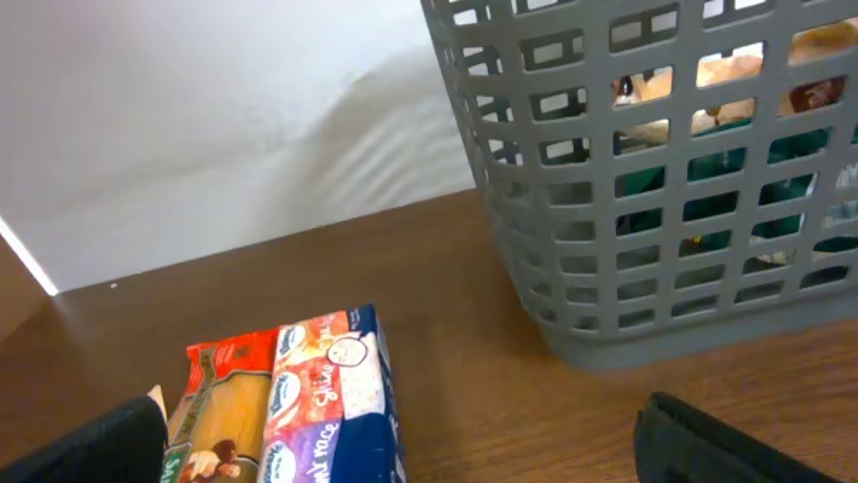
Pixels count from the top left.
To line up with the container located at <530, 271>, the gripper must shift right.
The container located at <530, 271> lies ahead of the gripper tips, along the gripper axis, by 18.0 cm.
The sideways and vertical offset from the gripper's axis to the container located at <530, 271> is 7.0 cm right and 6.0 cm down.
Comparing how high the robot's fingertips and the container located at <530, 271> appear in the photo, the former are lower.
